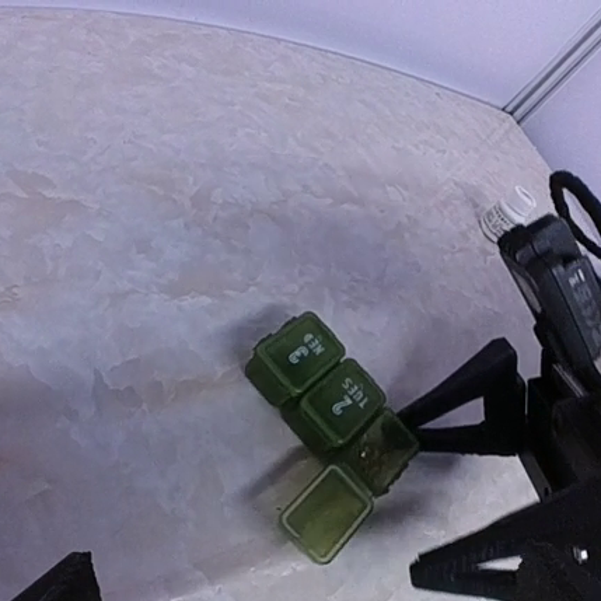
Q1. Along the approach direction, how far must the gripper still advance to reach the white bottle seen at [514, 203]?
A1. 0.337 meters

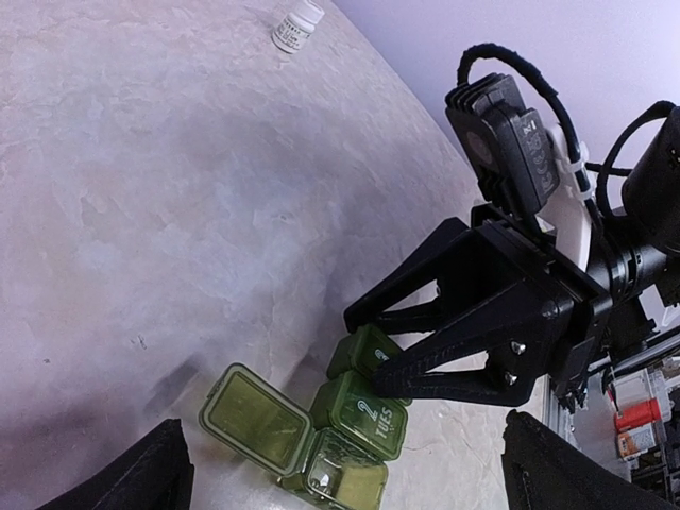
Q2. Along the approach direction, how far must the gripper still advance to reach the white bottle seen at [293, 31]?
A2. 0.295 meters

